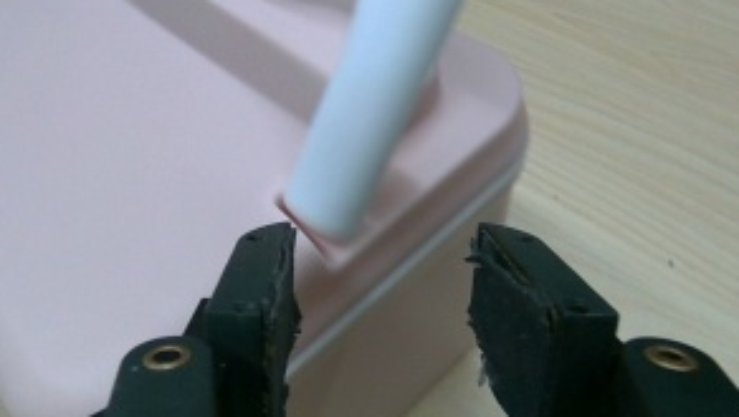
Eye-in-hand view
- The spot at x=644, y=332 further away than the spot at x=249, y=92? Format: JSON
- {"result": true}
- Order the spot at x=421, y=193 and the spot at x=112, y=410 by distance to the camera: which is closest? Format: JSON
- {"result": "spot at x=112, y=410"}
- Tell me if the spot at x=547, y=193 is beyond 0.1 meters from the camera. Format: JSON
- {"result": true}
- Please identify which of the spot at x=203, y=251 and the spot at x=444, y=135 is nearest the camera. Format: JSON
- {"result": "spot at x=203, y=251"}
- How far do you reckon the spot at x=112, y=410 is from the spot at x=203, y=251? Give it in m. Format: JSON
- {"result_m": 0.08}
